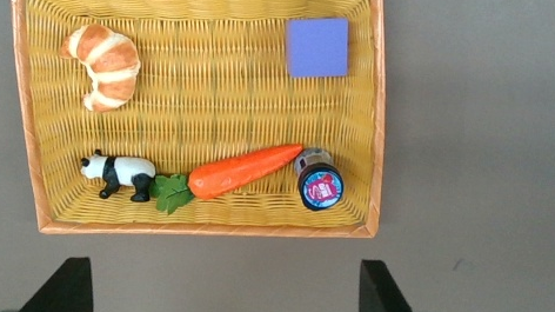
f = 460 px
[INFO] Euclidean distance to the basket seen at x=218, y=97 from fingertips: 40 centimetres.
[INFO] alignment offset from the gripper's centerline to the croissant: 15 centimetres left and 10 centimetres up.
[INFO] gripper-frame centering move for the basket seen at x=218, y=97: 3 centimetres left and 5 centimetres up.
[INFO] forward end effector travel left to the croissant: 35 centimetres.
